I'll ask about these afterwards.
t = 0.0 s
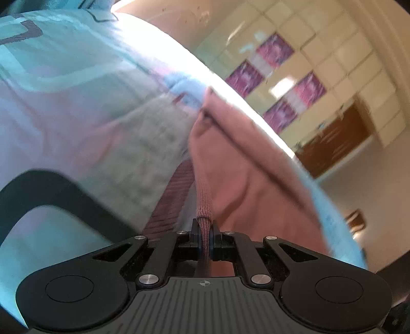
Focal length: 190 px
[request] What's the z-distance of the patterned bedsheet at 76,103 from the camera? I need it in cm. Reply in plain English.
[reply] Estimated at 16.3 cm.
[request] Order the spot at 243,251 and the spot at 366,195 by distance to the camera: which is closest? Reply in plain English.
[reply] The spot at 243,251 is in front.
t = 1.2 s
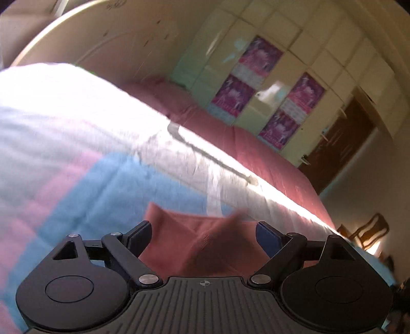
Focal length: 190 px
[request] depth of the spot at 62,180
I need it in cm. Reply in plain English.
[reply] Around 16.6 cm.
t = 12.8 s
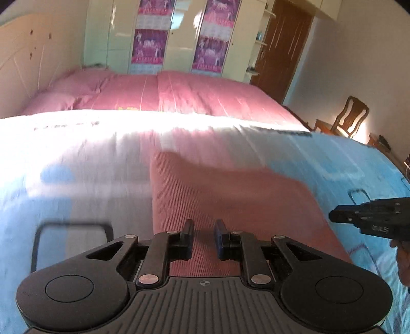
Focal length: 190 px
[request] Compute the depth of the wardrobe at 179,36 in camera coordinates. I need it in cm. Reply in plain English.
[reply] Around 172.4 cm.
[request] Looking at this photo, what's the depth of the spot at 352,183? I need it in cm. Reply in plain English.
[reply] Close to 41.6 cm.
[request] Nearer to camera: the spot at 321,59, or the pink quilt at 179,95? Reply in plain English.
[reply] It's the pink quilt at 179,95.
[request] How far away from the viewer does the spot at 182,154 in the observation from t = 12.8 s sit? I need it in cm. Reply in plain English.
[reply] About 33.9 cm.
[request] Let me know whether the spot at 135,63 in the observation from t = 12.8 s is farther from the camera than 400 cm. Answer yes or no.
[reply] no
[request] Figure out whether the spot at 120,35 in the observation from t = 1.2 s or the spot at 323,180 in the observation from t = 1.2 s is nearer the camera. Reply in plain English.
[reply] The closer one is the spot at 120,35 in the observation from t = 1.2 s.
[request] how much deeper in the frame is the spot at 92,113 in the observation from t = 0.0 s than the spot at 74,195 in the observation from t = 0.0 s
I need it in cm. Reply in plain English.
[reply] The gap is 5.5 cm.
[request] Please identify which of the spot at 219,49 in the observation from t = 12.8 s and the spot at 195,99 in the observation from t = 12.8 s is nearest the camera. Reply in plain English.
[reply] The spot at 195,99 in the observation from t = 12.8 s is closer.
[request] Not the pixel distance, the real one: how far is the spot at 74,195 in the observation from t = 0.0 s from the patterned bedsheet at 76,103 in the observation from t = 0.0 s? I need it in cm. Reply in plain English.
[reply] I get 11.3 cm.
